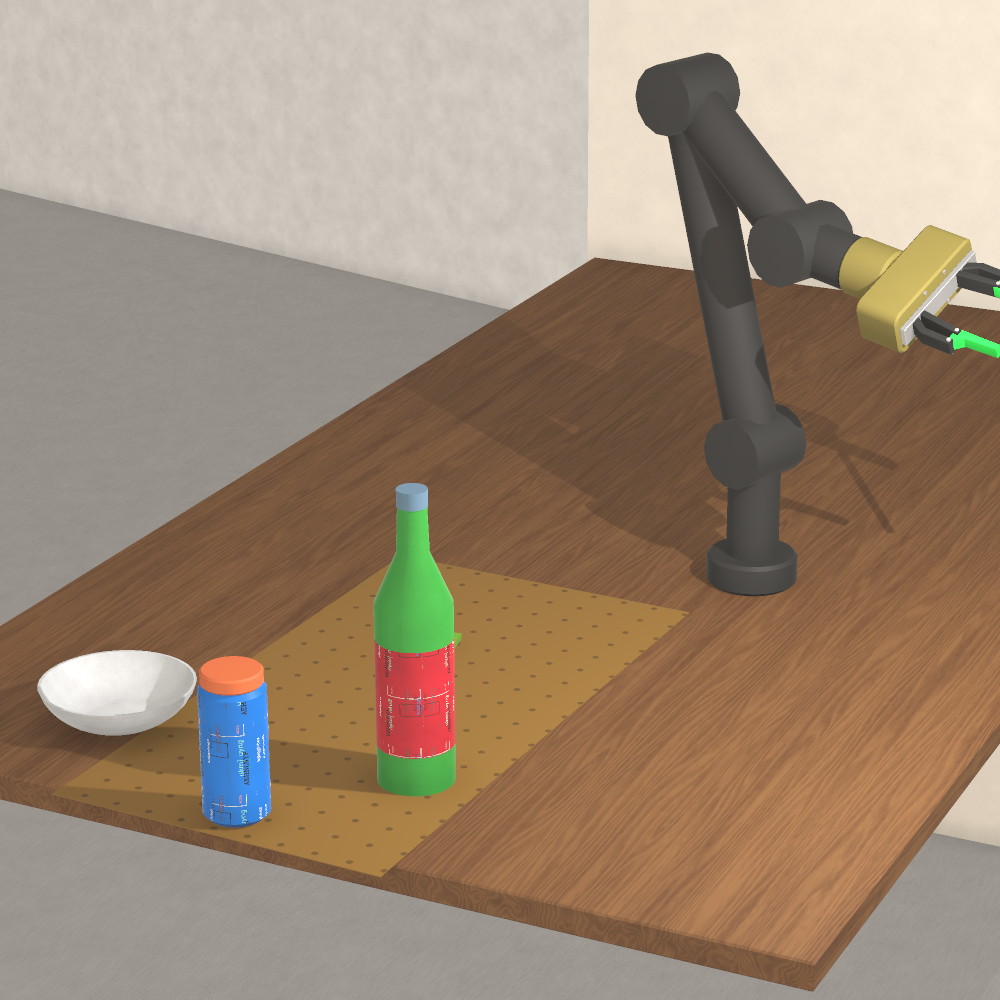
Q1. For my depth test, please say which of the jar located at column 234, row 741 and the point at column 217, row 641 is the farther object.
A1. Between the point at column 217, row 641 and the jar located at column 234, row 741, the one that lies farther from the camera is the point at column 217, row 641.

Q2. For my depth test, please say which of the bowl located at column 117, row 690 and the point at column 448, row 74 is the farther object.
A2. Between the point at column 448, row 74 and the bowl located at column 117, row 690, the one that lies farther from the camera is the point at column 448, row 74.

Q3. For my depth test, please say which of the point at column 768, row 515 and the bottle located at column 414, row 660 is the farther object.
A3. Between the bottle located at column 414, row 660 and the point at column 768, row 515, the one that lies farther from the camera is the point at column 768, row 515.

